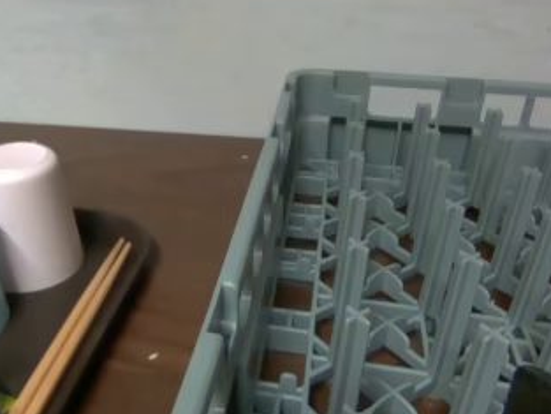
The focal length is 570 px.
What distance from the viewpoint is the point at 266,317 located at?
333mm

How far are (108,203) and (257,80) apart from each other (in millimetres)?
212

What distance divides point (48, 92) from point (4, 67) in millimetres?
54

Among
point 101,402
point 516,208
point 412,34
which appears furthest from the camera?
point 412,34

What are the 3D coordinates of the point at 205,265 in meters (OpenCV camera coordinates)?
(-0.052, 0.042, 0.414)

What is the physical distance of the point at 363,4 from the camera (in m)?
0.554

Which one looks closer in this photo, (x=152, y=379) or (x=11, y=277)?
(x=152, y=379)

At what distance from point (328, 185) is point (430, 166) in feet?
0.293

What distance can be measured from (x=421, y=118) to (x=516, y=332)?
185 mm

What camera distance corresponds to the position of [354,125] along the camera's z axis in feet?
1.579

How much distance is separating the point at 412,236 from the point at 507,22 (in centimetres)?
24.3

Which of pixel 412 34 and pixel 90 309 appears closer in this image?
pixel 90 309

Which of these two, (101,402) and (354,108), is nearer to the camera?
(101,402)

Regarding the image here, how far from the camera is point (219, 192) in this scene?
1.672 feet

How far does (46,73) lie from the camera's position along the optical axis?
60.3 centimetres

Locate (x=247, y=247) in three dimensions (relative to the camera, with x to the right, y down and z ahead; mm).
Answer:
(-12, 17, 234)

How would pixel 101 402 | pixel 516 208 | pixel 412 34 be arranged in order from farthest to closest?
pixel 412 34 > pixel 516 208 > pixel 101 402

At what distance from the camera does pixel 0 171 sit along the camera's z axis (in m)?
0.342

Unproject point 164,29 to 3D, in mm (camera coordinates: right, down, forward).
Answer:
(-114, -181, 574)

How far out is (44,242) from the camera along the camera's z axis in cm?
36.2

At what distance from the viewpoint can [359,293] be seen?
1.020 feet

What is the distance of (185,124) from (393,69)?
223mm

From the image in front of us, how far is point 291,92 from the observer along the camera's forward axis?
0.430 m
